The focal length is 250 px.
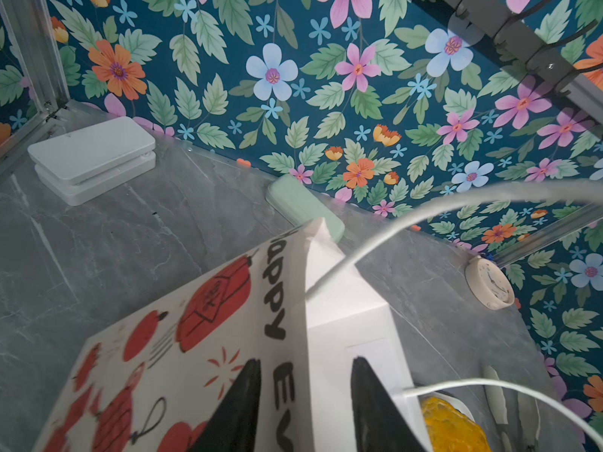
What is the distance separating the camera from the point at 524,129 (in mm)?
503

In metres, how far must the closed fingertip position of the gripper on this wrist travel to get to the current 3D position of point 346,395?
0.084

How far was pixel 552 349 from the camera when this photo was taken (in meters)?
0.647

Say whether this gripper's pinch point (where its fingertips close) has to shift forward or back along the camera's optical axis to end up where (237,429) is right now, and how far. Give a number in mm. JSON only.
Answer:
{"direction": "back", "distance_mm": 29}

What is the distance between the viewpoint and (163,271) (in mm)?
368

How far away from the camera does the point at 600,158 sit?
54.2cm

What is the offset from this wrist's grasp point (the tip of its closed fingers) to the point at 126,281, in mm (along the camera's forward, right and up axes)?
(250, -235, -17)

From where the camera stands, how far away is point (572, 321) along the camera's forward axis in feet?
2.049

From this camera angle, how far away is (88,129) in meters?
0.381

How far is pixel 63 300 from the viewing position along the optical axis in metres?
0.306

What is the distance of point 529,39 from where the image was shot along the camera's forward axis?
1.177 feet

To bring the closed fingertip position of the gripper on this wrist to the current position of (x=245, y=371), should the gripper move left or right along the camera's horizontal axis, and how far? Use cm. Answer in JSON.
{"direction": "left", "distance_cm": 2.1}

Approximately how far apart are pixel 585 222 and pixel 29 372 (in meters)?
1.096

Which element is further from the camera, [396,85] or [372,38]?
[396,85]

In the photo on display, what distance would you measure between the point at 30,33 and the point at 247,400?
0.604 metres

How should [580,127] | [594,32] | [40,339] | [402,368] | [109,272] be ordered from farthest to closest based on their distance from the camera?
[580,127]
[594,32]
[109,272]
[40,339]
[402,368]

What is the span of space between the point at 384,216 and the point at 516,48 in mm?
402

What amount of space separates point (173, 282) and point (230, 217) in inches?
5.69

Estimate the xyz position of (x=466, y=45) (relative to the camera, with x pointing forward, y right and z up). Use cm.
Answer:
(40.7, 26.9, 27.4)

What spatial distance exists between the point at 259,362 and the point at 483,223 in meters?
0.809

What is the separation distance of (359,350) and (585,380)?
811 mm

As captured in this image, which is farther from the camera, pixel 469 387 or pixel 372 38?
pixel 469 387

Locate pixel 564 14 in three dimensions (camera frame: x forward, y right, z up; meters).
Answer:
(0.367, 0.389, 0.291)

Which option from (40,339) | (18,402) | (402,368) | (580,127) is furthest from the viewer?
(580,127)

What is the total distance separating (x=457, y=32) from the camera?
1.297ft

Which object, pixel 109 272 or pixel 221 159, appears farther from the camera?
pixel 221 159

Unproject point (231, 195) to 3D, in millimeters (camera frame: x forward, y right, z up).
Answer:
(494, -135, 54)
